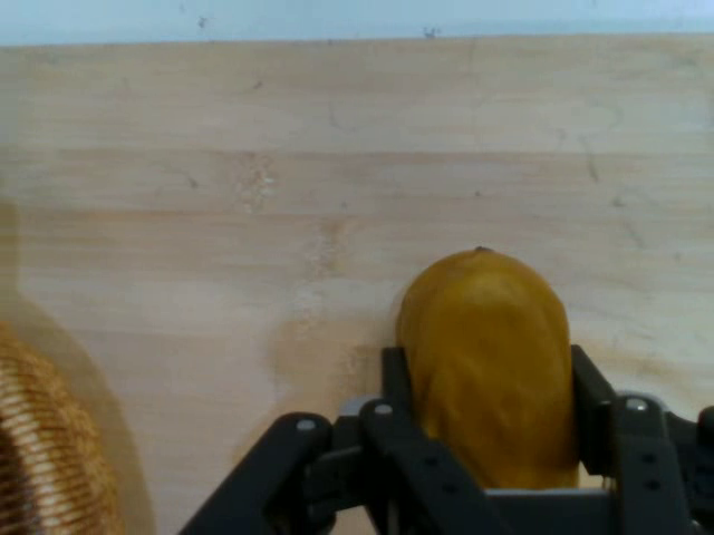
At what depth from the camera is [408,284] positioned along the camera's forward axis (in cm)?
25.8

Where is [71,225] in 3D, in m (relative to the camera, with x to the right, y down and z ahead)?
(-0.119, -0.017, 0.283)

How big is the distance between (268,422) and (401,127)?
127 millimetres

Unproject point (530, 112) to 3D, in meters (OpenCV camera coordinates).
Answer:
(0.067, -0.060, 0.262)

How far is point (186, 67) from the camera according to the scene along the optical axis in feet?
0.941

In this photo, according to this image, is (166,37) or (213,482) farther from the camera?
(166,37)

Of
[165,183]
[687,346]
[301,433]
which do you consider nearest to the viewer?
[301,433]

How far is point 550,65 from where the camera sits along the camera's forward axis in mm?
264

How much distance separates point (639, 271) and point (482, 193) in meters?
0.063

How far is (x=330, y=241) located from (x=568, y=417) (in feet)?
0.433

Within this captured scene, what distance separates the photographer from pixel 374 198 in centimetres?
26.6

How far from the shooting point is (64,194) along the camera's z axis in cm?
28.6

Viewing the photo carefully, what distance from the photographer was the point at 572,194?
255mm

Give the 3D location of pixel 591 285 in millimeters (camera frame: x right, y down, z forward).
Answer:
(86, 7, 248)

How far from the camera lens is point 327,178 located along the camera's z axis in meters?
0.270

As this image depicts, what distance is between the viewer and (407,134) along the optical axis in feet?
0.880

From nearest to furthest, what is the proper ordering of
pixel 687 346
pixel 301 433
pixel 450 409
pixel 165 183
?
pixel 301 433, pixel 450 409, pixel 687 346, pixel 165 183

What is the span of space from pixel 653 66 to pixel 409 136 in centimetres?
9.5

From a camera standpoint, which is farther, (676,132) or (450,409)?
(676,132)

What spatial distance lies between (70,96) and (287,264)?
12.2cm

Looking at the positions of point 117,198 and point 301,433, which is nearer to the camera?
point 301,433

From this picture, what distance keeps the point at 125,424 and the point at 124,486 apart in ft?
0.077

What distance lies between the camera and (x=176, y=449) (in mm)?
262
